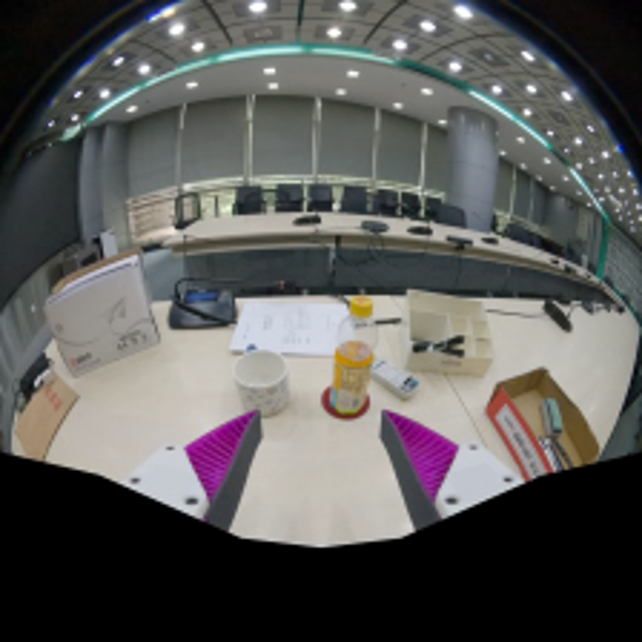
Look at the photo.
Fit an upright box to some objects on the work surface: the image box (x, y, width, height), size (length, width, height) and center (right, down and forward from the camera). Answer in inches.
- white patterned mug: [232, 350, 57, 66]; [3.9, 3.6, 3.1]; [-4.1, 4.4, 16.6] in

